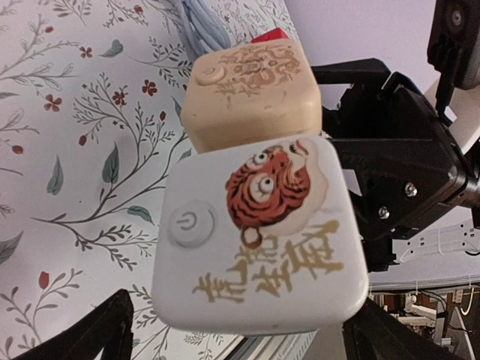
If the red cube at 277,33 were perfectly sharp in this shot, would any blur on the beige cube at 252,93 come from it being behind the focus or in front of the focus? In front of the focus.
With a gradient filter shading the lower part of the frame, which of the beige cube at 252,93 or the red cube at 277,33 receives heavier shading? The beige cube.
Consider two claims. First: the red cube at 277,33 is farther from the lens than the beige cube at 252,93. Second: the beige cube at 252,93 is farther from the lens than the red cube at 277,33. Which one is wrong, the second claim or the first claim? The second claim.
